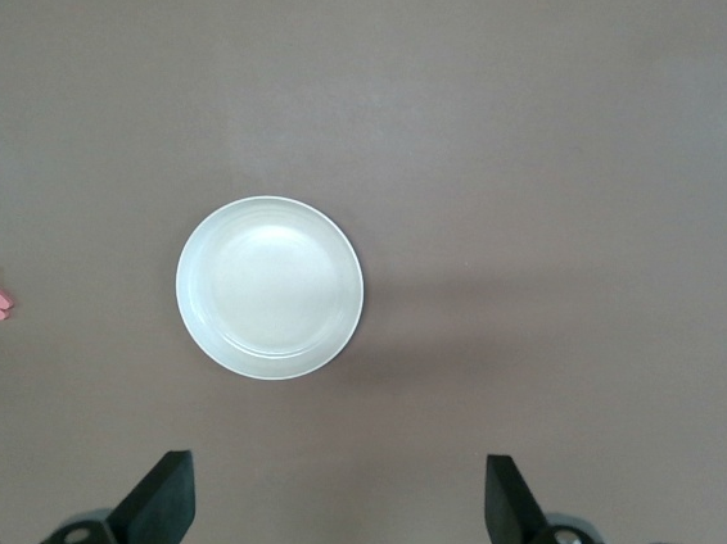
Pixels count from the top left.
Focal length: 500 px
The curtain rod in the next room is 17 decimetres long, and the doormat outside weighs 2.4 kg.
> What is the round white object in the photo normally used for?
It is normally used for serving or eating food.
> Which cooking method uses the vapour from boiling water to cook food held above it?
Steaming
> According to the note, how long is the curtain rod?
17 decimetres
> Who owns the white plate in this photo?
The photo can't tell us who owns the plate.
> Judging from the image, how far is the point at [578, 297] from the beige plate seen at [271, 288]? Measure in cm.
A straight line from the point at [578, 297] to the beige plate seen at [271, 288] would be 34.1 cm long.
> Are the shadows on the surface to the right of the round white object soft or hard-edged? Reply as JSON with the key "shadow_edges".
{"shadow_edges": "soft"}
